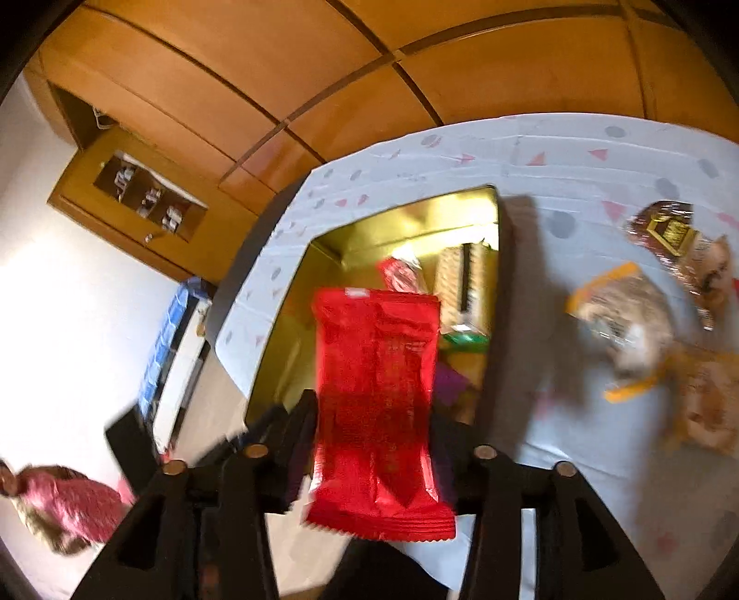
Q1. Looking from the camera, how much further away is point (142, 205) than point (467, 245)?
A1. 192.5 centimetres

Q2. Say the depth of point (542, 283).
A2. 20.4 centimetres

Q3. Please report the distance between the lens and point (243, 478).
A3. 6.5 centimetres

